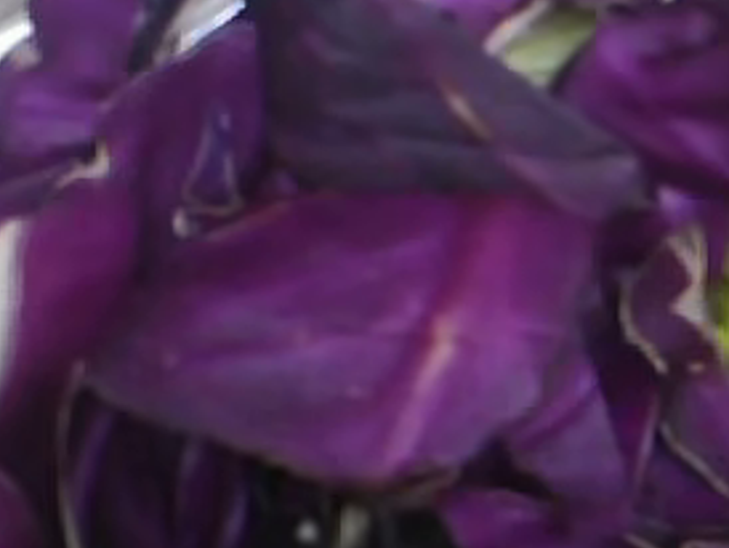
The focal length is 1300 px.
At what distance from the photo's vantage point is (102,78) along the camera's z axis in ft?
0.420

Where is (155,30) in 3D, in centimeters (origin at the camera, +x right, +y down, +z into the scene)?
(-2.0, -2.4, 12.8)

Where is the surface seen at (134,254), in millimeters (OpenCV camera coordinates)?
(-22, -2, 123)

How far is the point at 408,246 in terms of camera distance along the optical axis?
0.112m

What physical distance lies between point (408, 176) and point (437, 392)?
0.064ft

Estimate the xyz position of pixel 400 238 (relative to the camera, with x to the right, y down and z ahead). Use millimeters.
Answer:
(3, -3, 113)

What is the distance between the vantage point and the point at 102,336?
0.118 m

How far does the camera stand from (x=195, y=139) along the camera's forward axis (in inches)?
5.07

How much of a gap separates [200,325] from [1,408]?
0.021 metres

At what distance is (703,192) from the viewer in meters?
0.122

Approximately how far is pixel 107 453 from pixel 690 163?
2.36 inches

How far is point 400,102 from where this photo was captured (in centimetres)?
11.3

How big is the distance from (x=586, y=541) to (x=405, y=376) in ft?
0.093

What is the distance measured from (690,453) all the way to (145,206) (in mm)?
58

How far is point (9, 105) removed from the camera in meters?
0.132

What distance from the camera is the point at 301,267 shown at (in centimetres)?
11.3

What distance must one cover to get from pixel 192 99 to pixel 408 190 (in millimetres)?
27

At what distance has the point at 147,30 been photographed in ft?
0.418
